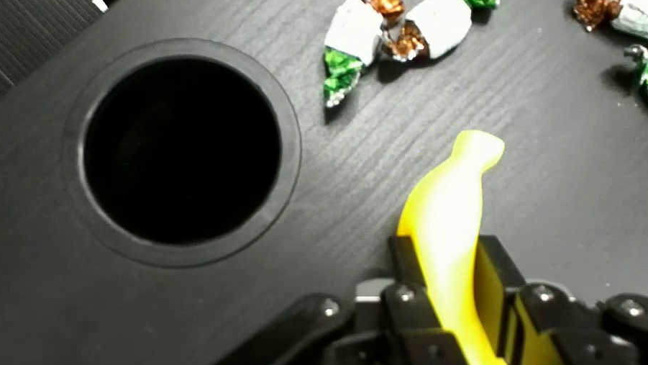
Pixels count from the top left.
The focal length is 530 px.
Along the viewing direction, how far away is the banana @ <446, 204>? Roughly 6.6 inches.
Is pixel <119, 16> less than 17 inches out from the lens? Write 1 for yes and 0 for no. 1
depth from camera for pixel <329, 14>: Roughly 8.7 inches.
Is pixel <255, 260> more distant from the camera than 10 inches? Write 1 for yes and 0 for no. 0
